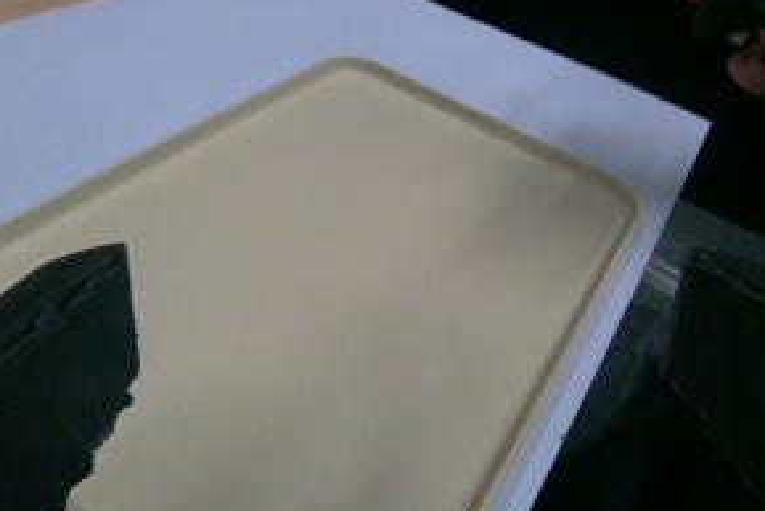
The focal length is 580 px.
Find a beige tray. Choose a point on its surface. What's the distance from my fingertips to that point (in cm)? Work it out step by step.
Where the fingertips would meet: pixel (396, 287), depth ≈ 11.4 cm
Beige tray: pixel (371, 242), depth ≈ 34.1 cm
Ahead = object depth − fingertip depth = 34.1 − 11.4 = 22.7 cm
Right of the fingertips ≈ 0.5 cm
Down from the fingertips ≈ -1.2 cm
Total distance = √(ahead² + right² + down²) = √(22.7² + 0.5² + (-1.2)²) = 22.7 cm
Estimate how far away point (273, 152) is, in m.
0.39
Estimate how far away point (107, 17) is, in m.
0.50
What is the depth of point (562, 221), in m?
0.39
